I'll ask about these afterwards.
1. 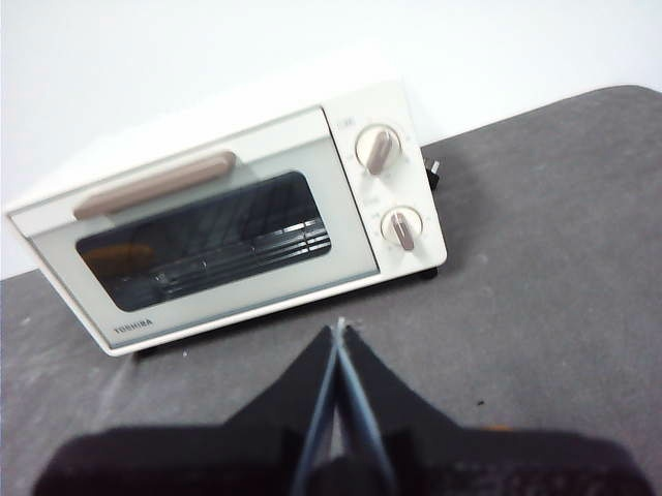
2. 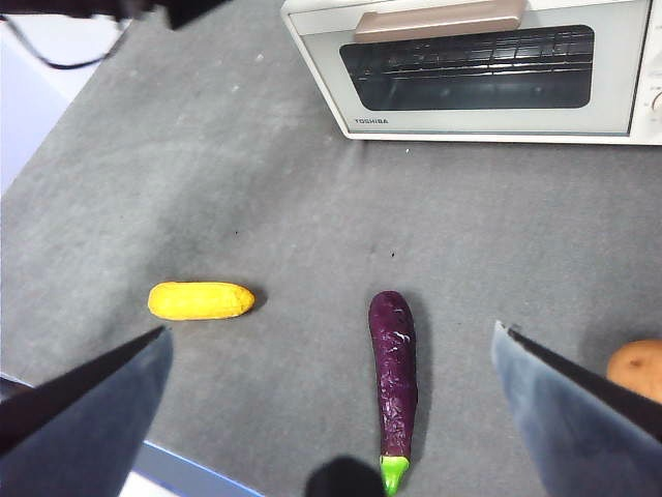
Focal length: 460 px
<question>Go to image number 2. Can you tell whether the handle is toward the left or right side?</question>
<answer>right</answer>
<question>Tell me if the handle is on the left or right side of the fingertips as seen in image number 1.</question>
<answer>left</answer>
